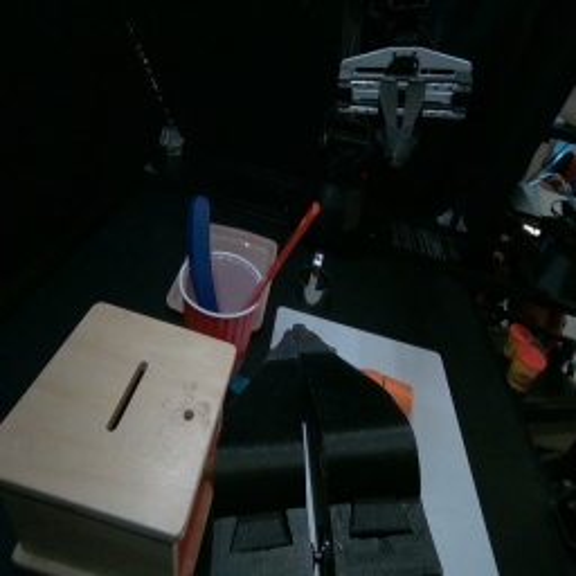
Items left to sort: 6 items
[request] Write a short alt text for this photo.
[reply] A black gripper reaches over a dark table holding a slotted wooden box, a red cup with blue and red utensils, and a white board.
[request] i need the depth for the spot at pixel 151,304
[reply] 50.7 centimetres
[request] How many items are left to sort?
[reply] 6 items
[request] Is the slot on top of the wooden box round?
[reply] No, the slot on top of the wooden box is long and narrow.
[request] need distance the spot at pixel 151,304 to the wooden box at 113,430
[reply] 26.7 centimetres
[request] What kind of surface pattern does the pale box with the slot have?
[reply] Light wood grain
